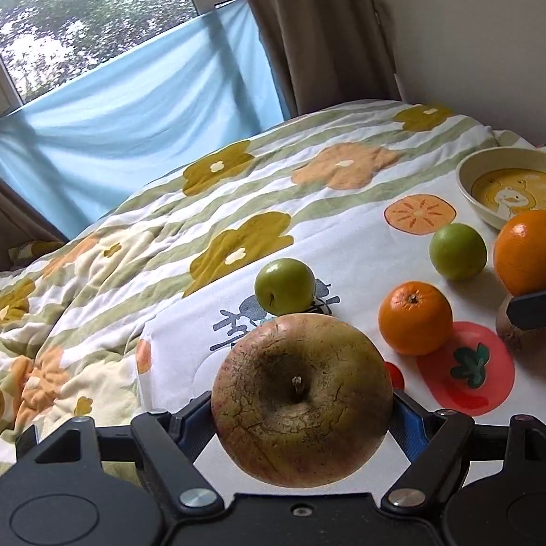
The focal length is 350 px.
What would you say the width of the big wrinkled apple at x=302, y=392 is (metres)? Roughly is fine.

0.06

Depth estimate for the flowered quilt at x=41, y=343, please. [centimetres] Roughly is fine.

78

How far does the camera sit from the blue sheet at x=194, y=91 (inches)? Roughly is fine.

50

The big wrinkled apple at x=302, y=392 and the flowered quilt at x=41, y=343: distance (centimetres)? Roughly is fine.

98

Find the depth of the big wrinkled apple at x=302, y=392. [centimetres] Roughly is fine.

12

